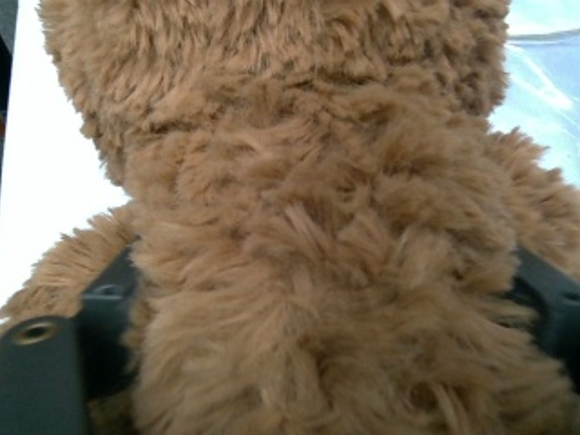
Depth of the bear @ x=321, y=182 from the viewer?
About 7.4 cm from the camera.
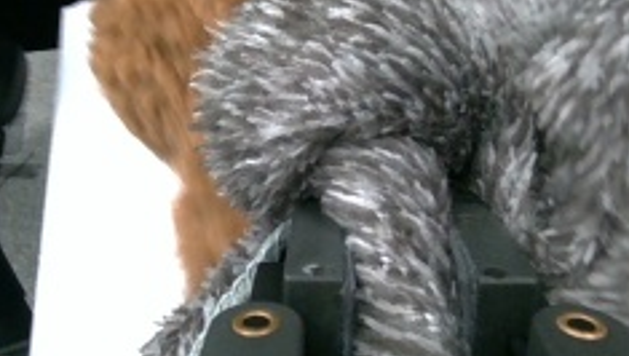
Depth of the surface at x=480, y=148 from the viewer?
About 9.9 cm from the camera.
